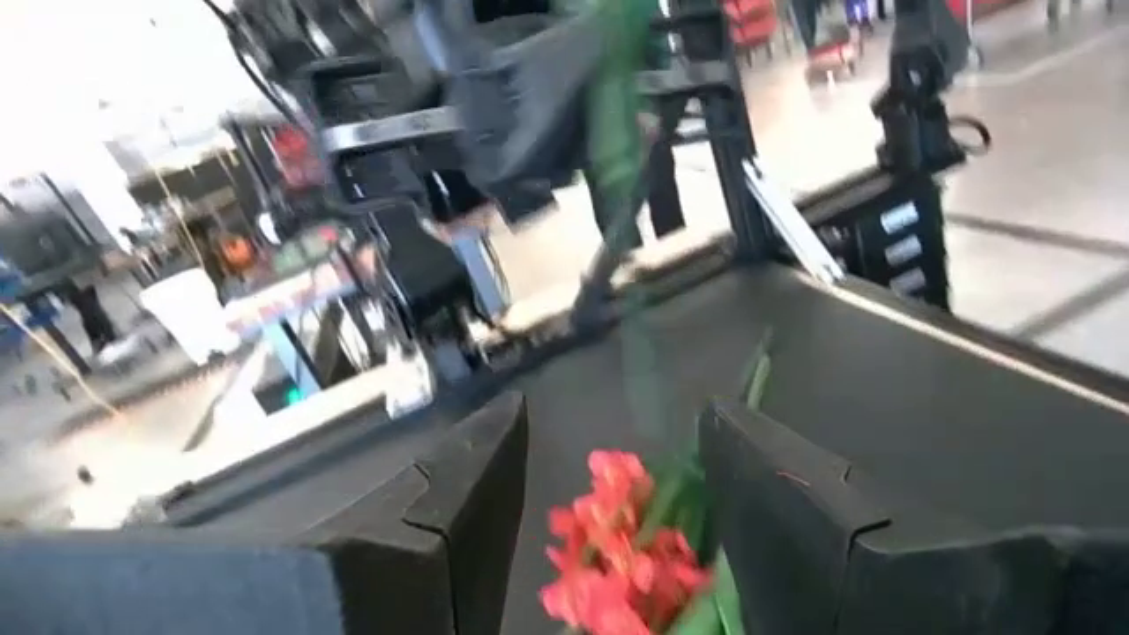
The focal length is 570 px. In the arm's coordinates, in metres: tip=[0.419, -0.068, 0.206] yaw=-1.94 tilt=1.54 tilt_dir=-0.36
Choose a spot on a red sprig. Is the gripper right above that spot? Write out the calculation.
Red sprig: pixel (607, 547)
Spot straight below the gripper: below the image
Gap right in the image ≈ -0.051 m
Gap up in the image ≈ 0.142 m
Image right, in the arm's axes = (cos(yaw), sin(yaw)) = (cos(-1.94), sin(-1.94)) = (-0.361, -0.933)
Image up, in the arm's axes = (-sin(yaw), cos(yaw)) = (0.933, -0.361)
Move = gap right × image right + gap up × image up = -0.051 × (-0.361, -0.933) + 0.142 × (0.933, -0.361) = (0.151, -0.004) m
Goal = tip + move = (0.419, -0.068) + (0.151, -0.004) = (0.570, -0.072) m
Distance to move = √(0.151² + (-0.004)²) = 0.151 m
Lined up (within 0.02 m)? 0.151 ≥ 0.02, so no
